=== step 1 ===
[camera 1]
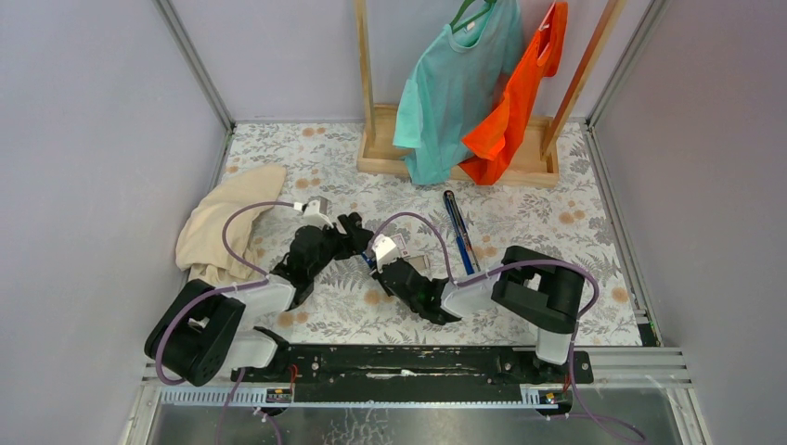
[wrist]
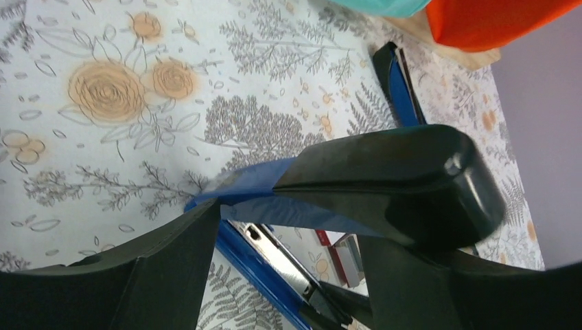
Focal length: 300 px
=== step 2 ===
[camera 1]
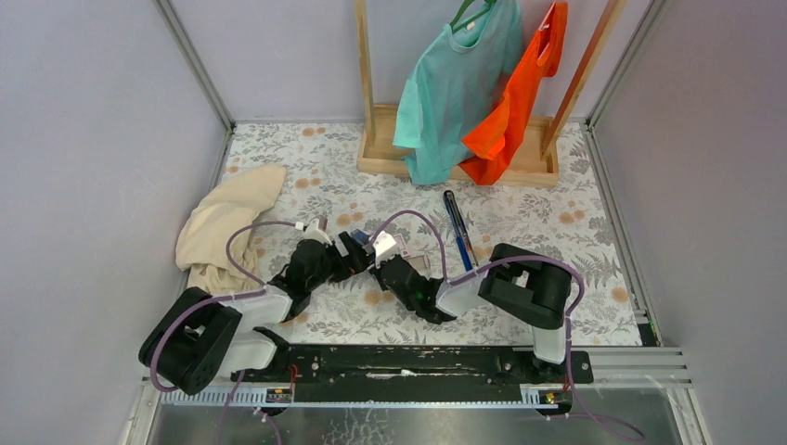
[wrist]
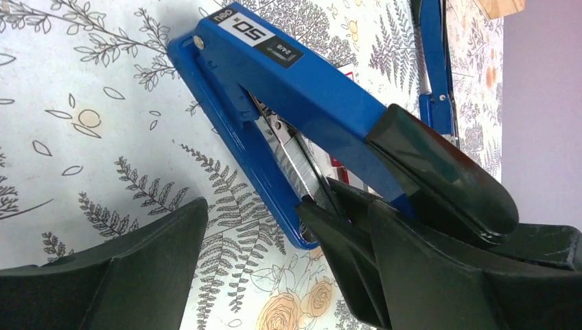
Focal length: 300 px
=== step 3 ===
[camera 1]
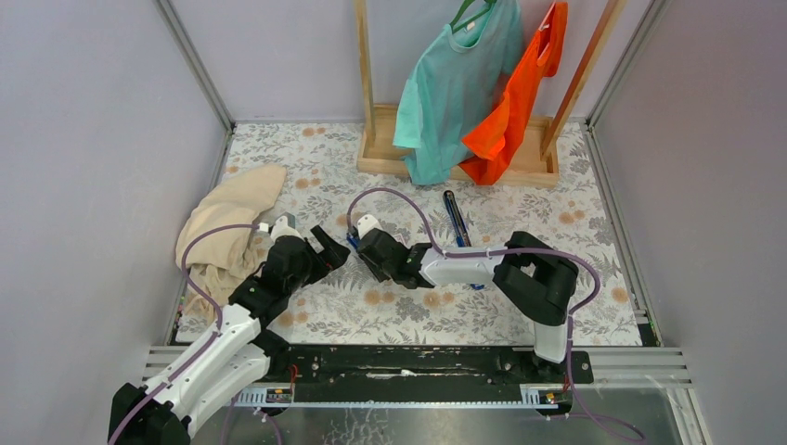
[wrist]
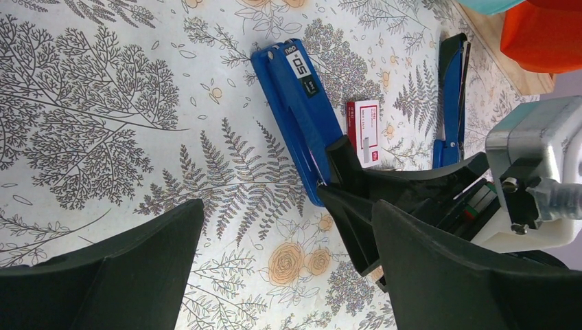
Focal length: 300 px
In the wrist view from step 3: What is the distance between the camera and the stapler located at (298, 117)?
Approx. 23.2 centimeters
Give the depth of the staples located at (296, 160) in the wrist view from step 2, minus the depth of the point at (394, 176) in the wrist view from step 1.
8.0 centimeters
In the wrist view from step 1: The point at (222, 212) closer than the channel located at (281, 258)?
Yep
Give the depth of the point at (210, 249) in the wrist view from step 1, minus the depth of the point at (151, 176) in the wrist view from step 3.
-6.3 centimeters
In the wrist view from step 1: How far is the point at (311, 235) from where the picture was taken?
Approx. 24.6 centimeters
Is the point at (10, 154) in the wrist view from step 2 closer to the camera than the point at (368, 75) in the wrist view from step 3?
Yep
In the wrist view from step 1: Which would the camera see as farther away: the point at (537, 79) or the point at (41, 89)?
The point at (537, 79)
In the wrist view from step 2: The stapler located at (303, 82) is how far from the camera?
Approx. 11.5 centimeters
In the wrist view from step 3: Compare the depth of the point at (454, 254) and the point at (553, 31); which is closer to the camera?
The point at (454, 254)
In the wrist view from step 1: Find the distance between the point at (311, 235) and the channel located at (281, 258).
Approx. 5.1 centimeters
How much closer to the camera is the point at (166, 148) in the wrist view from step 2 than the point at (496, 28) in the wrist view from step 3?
29.0 centimeters
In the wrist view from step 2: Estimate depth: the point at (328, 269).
Approx. 22.6 centimeters
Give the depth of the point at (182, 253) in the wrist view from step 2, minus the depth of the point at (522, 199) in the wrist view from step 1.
-47.2 centimeters
